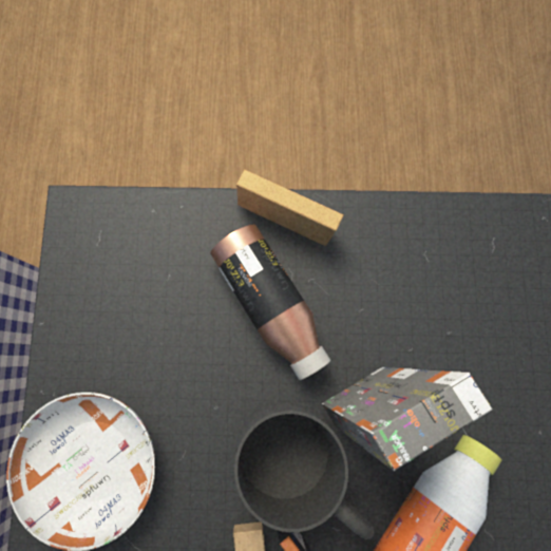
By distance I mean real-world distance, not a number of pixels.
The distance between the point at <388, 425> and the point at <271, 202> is 200 millimetres.
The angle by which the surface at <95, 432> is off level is 0°.
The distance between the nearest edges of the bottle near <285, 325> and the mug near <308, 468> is 20 millimetres.
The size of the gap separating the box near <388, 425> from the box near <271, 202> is 116 millimetres.
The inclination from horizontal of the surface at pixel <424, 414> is 0°.
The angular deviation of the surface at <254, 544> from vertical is 90°.
